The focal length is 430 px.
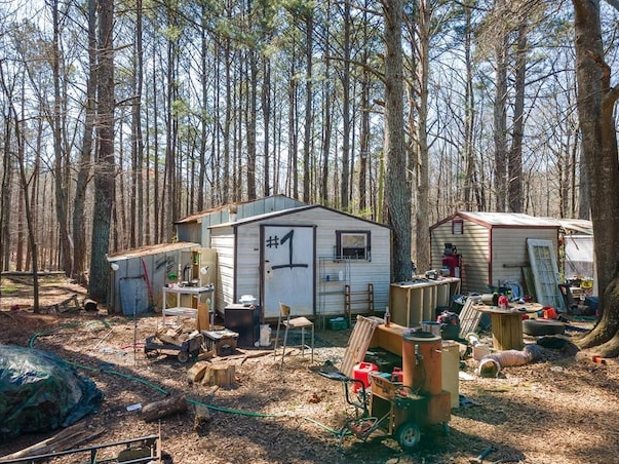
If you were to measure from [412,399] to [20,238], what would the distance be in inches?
958

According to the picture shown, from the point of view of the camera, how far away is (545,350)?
23.1 ft

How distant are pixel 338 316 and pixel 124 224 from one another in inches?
737

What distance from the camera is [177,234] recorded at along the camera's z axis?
1717cm

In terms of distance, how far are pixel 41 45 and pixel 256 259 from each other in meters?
7.67

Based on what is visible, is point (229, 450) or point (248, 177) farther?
point (248, 177)

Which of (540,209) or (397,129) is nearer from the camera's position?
(397,129)

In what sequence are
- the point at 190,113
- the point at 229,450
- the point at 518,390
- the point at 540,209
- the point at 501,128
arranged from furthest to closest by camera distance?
the point at 540,209
the point at 190,113
the point at 501,128
the point at 518,390
the point at 229,450

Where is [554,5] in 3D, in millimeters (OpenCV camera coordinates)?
(4277, -3943, 7416)

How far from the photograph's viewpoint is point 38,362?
425 centimetres

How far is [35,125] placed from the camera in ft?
59.3

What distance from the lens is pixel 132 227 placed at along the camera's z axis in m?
22.0

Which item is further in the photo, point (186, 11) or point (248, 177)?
point (248, 177)

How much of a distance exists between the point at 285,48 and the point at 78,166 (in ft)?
37.4

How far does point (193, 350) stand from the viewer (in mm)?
6529

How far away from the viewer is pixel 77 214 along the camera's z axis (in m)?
15.0

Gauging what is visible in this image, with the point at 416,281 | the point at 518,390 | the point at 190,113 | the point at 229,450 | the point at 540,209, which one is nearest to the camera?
the point at 229,450

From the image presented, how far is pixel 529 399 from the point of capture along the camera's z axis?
5.08 m

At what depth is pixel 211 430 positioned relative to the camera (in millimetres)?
4198

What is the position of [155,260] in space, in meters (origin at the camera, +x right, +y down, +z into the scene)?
(-4.04, 0.74, 11.21)

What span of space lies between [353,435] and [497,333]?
159 inches

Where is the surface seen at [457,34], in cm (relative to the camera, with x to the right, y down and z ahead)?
(530, -708, 1527)

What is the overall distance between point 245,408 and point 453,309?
6443 millimetres
